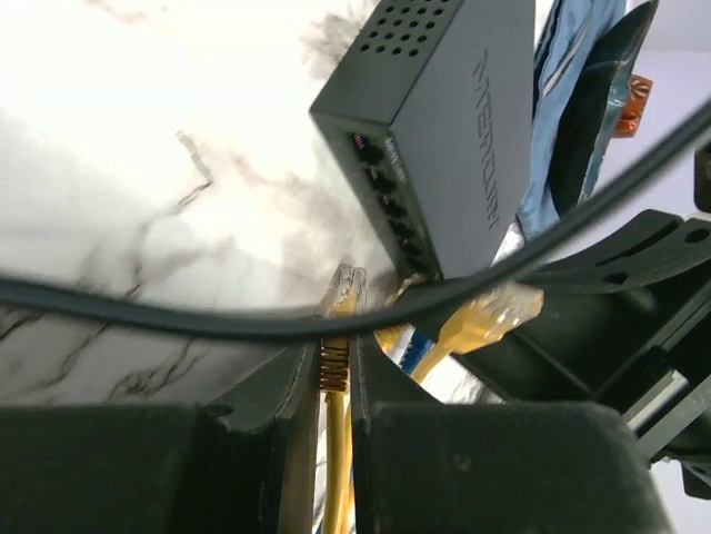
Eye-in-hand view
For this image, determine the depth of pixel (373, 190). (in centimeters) About 13.8cm.
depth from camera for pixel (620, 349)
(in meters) I'd say 0.164m.
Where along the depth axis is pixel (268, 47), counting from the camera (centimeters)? The depth is 9.6cm.
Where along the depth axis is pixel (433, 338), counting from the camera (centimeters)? The depth is 16.6cm.
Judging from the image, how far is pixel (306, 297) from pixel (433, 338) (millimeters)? Roughly 54mm in a straight line.
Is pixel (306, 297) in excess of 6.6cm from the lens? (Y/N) Y
